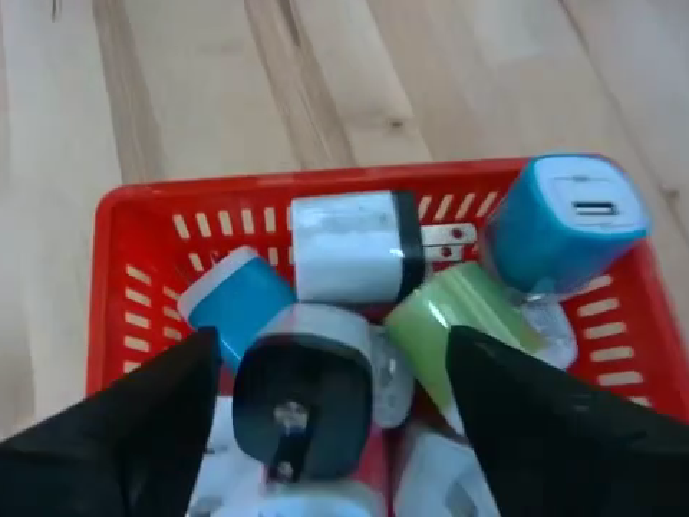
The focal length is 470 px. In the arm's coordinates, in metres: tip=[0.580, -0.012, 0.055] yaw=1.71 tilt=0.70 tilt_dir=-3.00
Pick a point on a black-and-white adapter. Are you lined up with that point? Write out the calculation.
Black-and-white adapter: pixel (302, 402)
Going straight down, the gripper lands at: (337, 343)
Error right in the picture ≈ -0.008 m
Error up in the picture ≈ -0.014 m
Picture right, in the arm's axes = (cos(yaw), sin(yaw)) = (cos(1.71), sin(1.71)) = (-0.139, 0.990)
Picture up, in the arm's axes = (-sin(yaw), cos(yaw)) = (-0.990, -0.139)
Move = error right × picture right + error up × picture up = -0.008 × (-0.139, 0.990) + (-0.014) × (-0.990, -0.139) = (0.015, -0.006) m
Target = tip + move = (0.580, -0.012) + (0.015, -0.006) = (0.595, -0.018) m
Length of the move = √(0.015² + (-0.006)²) = 0.016 m
Lined up (within 0.02 m)? 0.016 < 0.02, so yes
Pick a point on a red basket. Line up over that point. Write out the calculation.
Red basket: pixel (139, 230)
Going straight down, the gripper lands at: (337, 343)
Error right in the picture ≈ -0.054 m
Error up in the picture ≈ 0.036 m
Picture right, in the arm's axes = (cos(yaw), sin(yaw)) = (cos(1.71), sin(1.71)) = (-0.139, 0.990)
Picture up, in the arm's axes = (-sin(yaw), cos(yaw)) = (-0.990, -0.139)
Move = error right × picture right + error up × picture up = -0.054 × (-0.139, 0.990) + 0.036 × (-0.990, -0.139) = (-0.028, -0.058) m
Target = tip + move = (0.580, -0.012) + (-0.028, -0.058) = (0.552, -0.070) m
Length of the move = √((-0.028)² + (-0.058)²) = 0.064 m
Lined up to begin with (within 0.02 m)? 0.064 ≥ 0.02, so no
